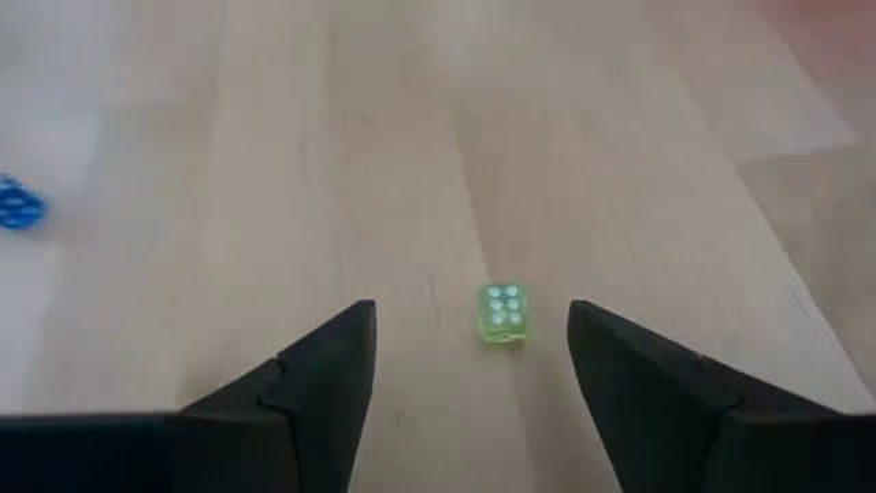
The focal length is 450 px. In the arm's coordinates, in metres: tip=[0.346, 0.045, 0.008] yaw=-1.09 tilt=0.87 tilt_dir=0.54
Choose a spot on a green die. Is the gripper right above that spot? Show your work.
Green die: pixel (503, 314)
Spot straight below the gripper: (476, 345)
Error right in the image ≈ 0.008 m
Error up in the image ≈ 0.008 m
Image right, in the arm's axes = (cos(yaw), sin(yaw)) = (cos(-1.09), sin(-1.09)) = (0.462, -0.887)
Image up, in the arm's axes = (-sin(yaw), cos(yaw)) = (0.887, 0.462)
Move = error right × image right + error up × image up = 0.008 × (0.462, -0.887) + 0.008 × (0.887, 0.462) = (0.011, -0.003) m
Goal = tip + move = (0.346, 0.045) + (0.011, -0.003) = (0.357, 0.042) m
Length of the move = √(0.011² + (-0.003)²) = 0.011 m
Lined up (within 0.02 m)? 0.011 < 0.02, so yes
